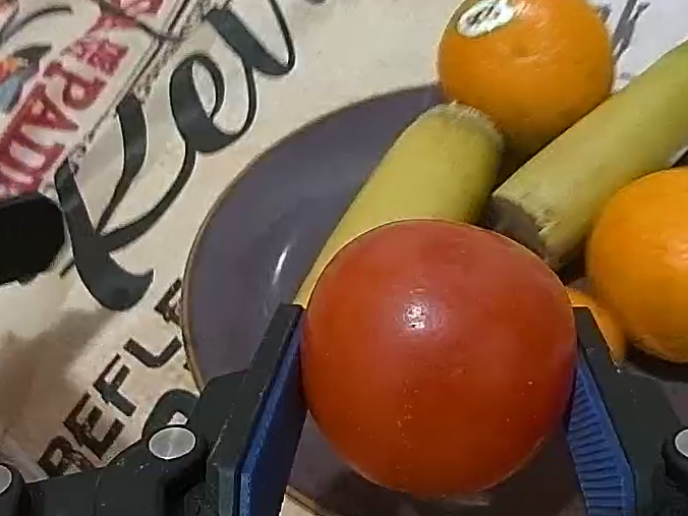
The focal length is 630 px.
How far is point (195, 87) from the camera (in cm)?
29.4
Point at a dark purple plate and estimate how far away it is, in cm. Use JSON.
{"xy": [267, 229], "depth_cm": 21.6}
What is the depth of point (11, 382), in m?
0.20
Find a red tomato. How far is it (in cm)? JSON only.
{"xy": [436, 331], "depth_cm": 9.2}
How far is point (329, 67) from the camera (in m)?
0.31
